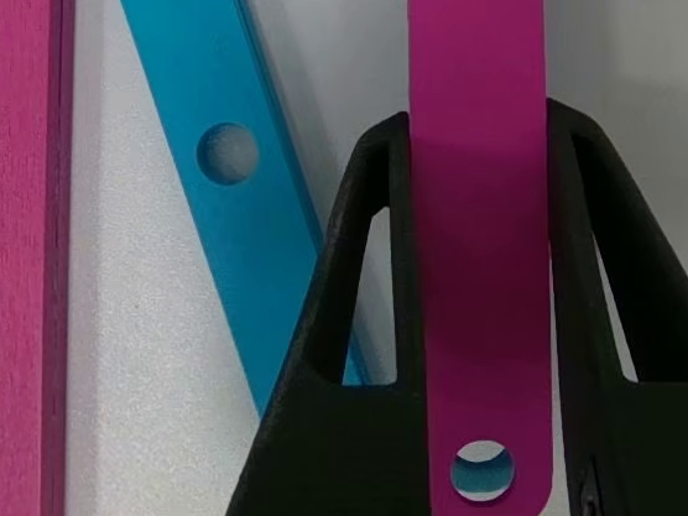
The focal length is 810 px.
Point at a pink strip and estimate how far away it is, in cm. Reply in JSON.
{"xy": [3, 210], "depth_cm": 13.4}
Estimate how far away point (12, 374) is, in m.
0.13
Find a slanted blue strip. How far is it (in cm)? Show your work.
Location: (196, 74)
Opposite edges: (160, 121), (273, 83)
Size in pixels = sqrt((273 - 160)**2 + (121 - 83)**2) = 119 px
Physical size ~ 1.9 cm
Depth = focal length * physical size / size in pixels = 810 * 1.9 / 119 = 12.9 cm
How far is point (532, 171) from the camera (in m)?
0.12
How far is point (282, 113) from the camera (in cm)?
13.5
